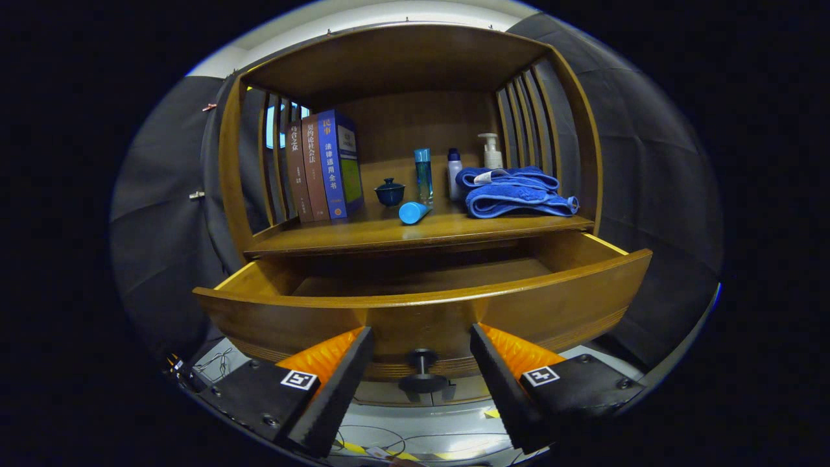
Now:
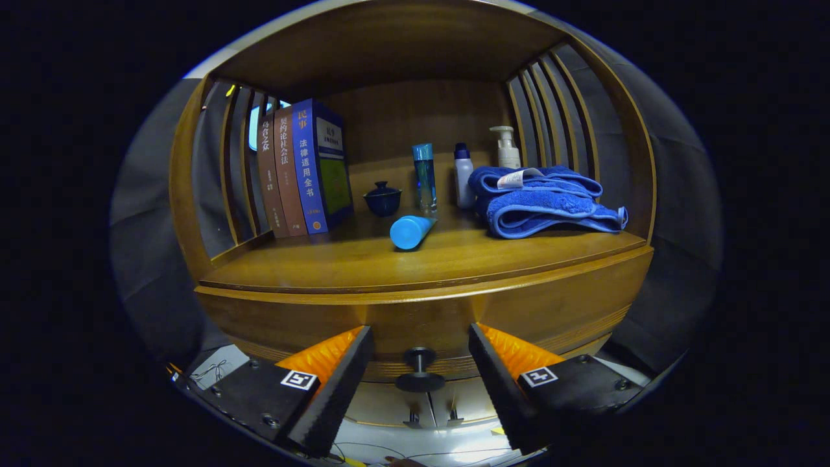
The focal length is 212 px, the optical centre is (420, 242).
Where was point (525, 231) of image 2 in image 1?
[493, 213]
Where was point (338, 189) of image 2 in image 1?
[353, 183]
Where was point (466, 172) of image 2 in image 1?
[456, 171]
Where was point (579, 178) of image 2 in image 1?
[539, 175]
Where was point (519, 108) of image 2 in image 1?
[505, 116]
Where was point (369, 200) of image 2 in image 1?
[379, 192]
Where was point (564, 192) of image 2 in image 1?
[522, 186]
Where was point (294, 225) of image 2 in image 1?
[319, 211]
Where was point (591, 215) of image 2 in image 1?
[545, 202]
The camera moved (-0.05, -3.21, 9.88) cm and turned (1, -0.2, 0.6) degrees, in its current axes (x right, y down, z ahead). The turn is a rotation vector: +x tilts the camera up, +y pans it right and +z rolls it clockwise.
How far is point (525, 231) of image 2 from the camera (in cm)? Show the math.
In image 1: (493, 213)
Lens distortion: too large to triangulate
Estimated depth: about 20.0 cm
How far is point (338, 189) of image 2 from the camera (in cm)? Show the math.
In image 1: (353, 183)
Lens distortion: too large to triangulate
Estimated depth: about 38.2 cm
